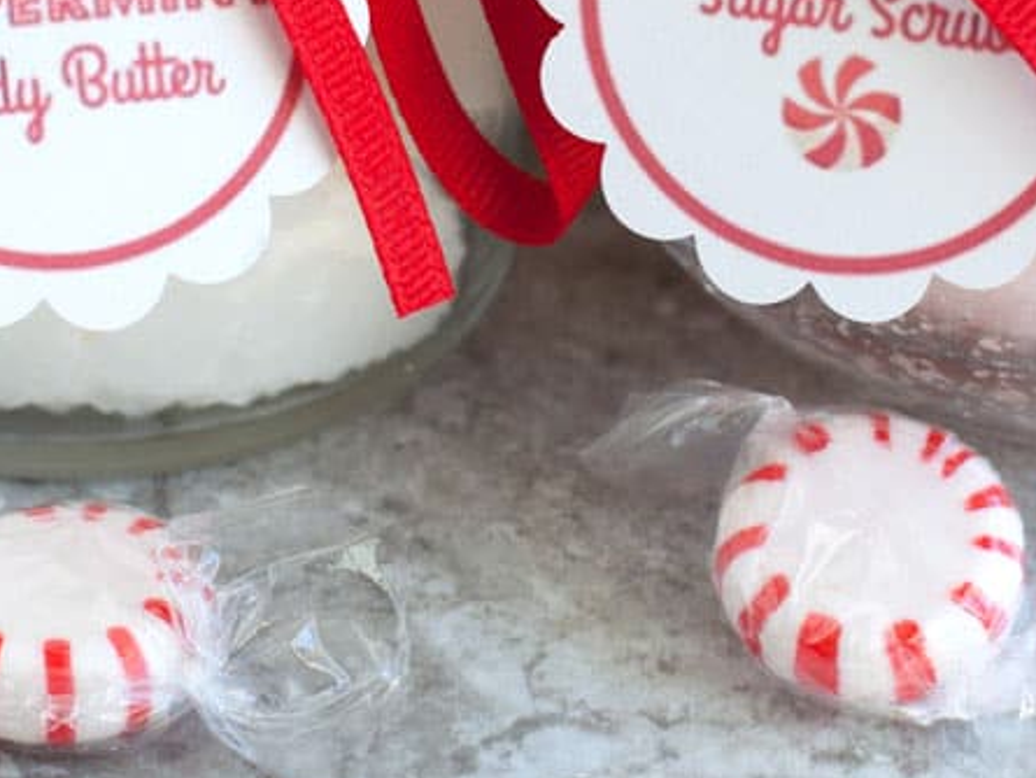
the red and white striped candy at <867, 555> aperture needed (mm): 25
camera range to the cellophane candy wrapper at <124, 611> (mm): 333
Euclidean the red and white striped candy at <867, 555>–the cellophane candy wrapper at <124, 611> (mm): 59
